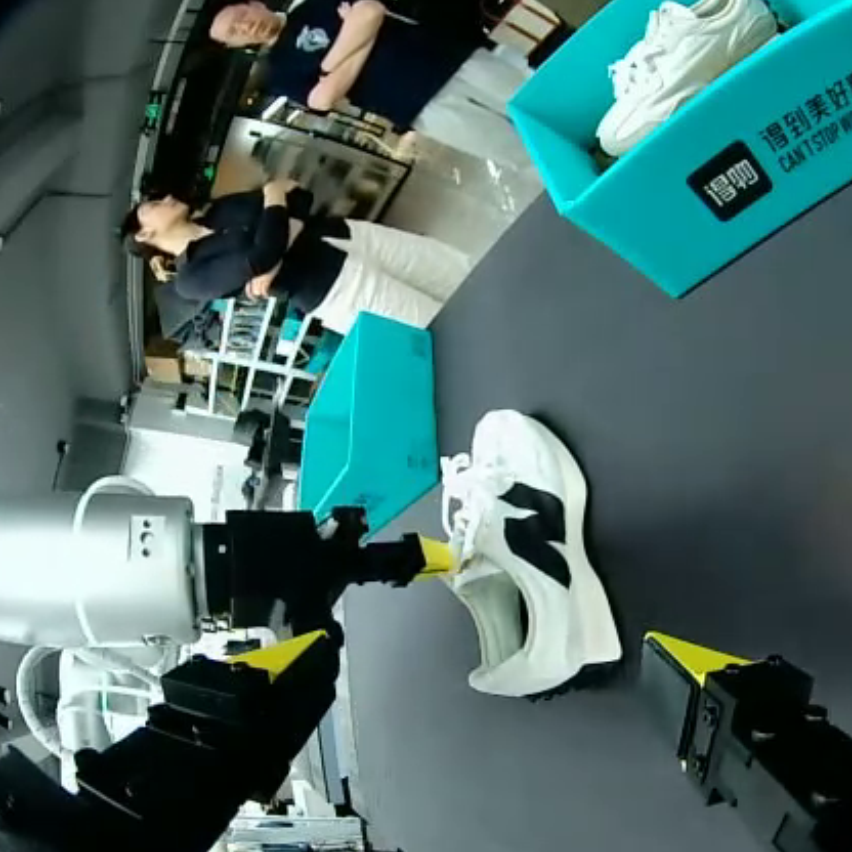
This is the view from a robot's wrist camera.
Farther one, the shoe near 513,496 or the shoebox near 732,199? shoe
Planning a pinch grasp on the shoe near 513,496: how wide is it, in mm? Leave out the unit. 109
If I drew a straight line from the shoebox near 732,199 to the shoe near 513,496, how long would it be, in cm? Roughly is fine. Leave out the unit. 31
